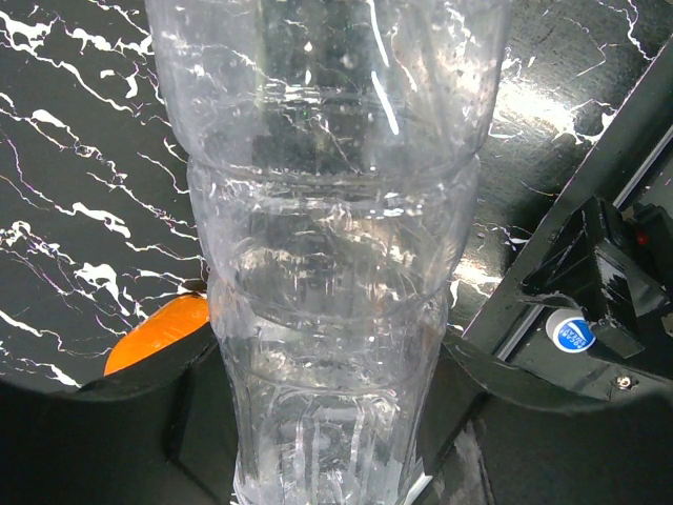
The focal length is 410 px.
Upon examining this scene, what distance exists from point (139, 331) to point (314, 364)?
23.7 cm

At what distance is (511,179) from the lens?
0.913 feet

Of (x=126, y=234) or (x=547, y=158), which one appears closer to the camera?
(x=547, y=158)

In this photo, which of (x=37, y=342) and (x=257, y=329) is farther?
(x=37, y=342)

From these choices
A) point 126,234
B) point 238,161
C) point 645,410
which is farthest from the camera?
point 126,234

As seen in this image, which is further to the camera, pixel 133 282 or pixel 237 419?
pixel 133 282

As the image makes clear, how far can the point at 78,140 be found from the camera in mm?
314

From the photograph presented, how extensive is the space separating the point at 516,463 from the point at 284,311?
0.163ft

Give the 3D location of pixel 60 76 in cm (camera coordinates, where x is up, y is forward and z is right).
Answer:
(13.3, 30.0, -20.6)

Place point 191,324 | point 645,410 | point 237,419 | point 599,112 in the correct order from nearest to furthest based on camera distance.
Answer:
1. point 645,410
2. point 237,419
3. point 599,112
4. point 191,324

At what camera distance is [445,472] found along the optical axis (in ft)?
0.307

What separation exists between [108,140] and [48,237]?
10.8cm

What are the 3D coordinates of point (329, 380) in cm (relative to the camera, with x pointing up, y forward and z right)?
(-2.8, 9.1, -0.2)

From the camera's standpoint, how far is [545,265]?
264 millimetres

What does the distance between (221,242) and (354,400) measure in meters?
0.046

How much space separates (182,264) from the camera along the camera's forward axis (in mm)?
336

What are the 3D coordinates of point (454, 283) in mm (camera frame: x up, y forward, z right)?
(-20, 308, 88)

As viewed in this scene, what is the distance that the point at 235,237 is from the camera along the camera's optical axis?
84 millimetres

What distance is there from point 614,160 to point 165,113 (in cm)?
31.2

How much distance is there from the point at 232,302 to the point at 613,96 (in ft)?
0.913

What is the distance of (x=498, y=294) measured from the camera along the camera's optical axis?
307mm

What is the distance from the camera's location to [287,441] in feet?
0.318

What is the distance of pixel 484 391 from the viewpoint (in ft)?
0.234
